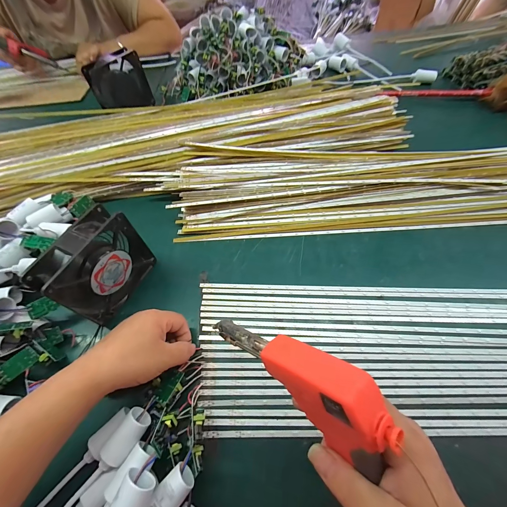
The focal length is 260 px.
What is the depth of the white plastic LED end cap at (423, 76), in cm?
62.7
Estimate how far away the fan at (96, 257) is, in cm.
33.7
